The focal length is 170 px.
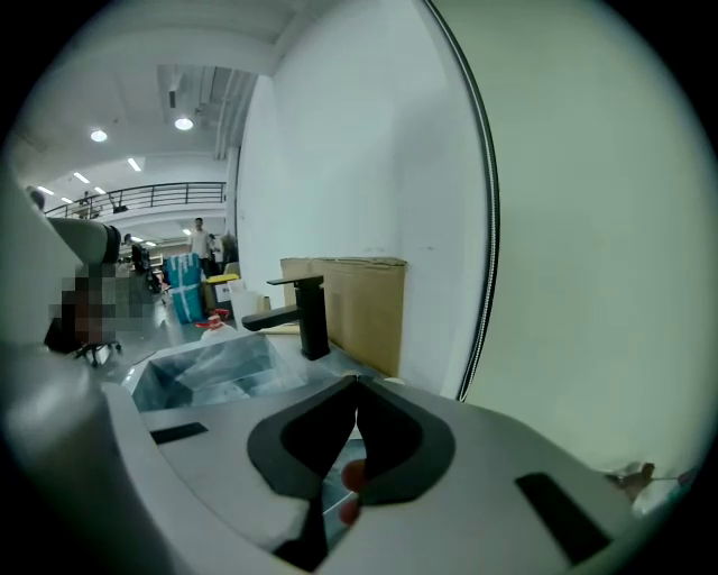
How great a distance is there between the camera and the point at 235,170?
13.191 ft

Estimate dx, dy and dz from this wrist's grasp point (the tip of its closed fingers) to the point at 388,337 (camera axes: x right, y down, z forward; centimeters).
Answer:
(6.3, 3.5, 19.5)

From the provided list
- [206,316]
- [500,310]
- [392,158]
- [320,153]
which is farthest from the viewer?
[206,316]

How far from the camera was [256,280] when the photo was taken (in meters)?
1.270

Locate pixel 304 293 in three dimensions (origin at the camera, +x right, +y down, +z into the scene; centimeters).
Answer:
(-10.1, 0.8, 31.2)

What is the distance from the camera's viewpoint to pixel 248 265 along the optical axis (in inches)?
59.01

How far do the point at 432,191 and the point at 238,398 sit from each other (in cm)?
62.2

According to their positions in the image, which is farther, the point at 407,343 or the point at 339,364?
the point at 339,364

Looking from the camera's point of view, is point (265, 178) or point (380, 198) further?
point (265, 178)

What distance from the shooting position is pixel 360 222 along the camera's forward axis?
0.363 meters

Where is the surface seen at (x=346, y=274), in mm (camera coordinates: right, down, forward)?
(-26, -32, 366)

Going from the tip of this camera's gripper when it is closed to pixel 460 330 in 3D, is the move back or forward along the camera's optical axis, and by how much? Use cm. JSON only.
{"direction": "forward", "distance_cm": 12.2}

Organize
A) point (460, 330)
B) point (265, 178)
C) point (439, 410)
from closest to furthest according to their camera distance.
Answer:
point (439, 410), point (460, 330), point (265, 178)

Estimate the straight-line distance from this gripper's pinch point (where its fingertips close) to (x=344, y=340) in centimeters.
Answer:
30.7

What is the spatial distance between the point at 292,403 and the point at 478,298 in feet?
1.320

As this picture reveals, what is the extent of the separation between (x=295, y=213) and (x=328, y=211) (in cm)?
22.8

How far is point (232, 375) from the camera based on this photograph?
0.400 metres

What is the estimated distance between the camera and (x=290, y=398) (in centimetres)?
7.2

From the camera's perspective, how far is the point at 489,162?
265 mm

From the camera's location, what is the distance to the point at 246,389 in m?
0.385

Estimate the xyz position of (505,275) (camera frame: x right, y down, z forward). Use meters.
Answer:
(0.326, -0.030, 0.303)

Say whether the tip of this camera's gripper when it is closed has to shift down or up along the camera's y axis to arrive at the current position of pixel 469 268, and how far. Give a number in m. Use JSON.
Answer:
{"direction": "up", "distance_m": 0.084}

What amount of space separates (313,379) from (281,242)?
66.8cm

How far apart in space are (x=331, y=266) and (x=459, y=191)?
306 mm

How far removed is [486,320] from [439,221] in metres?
0.277

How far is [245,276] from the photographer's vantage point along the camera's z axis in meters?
1.787

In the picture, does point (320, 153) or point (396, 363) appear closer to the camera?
point (396, 363)
